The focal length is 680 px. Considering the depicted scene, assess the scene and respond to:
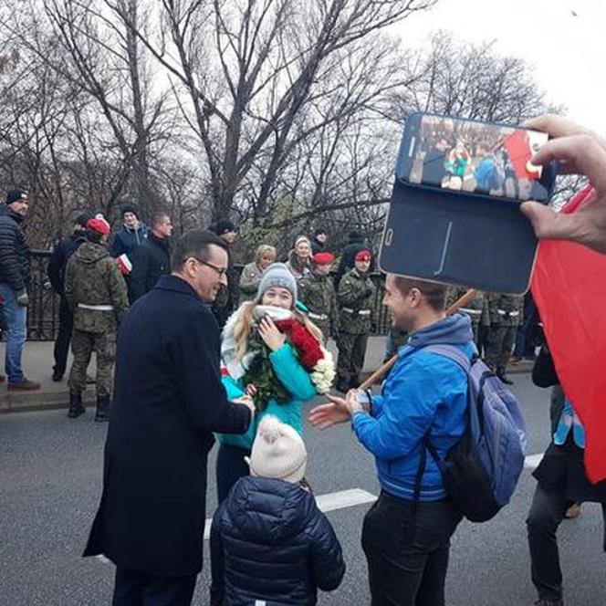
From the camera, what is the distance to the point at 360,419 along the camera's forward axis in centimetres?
281

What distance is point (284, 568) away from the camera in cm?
265

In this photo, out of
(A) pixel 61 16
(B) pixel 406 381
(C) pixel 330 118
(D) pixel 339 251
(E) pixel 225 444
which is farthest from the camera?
(D) pixel 339 251

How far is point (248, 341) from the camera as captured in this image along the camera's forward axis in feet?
12.3

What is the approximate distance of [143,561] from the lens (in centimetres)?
275

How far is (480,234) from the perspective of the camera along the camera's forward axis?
1816 mm

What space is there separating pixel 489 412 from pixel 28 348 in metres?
8.70

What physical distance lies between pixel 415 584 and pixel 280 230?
12.9 m

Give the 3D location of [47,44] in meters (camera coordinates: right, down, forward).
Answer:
(-4.88, -4.93, 12.98)

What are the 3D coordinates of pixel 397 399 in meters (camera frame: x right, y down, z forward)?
(0.36, 0.37, 2.60)

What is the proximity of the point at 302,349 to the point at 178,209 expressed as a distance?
14578 millimetres

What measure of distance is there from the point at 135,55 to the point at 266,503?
13.1 metres

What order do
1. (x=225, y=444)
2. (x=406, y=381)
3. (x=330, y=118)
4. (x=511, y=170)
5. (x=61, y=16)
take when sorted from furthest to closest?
(x=330, y=118)
(x=61, y=16)
(x=225, y=444)
(x=406, y=381)
(x=511, y=170)

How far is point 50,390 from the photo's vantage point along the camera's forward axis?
7.52m

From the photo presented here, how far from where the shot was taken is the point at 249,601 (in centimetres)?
270

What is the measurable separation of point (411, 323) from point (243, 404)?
0.84 metres

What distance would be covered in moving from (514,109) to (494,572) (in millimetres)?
29012

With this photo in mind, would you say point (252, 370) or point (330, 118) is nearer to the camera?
point (252, 370)

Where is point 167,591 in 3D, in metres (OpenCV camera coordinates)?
(-0.57, 1.21, 2.86)

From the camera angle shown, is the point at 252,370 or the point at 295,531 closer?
the point at 295,531

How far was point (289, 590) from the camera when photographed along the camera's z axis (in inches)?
106

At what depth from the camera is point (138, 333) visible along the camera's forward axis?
279cm

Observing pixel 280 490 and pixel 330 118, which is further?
pixel 330 118
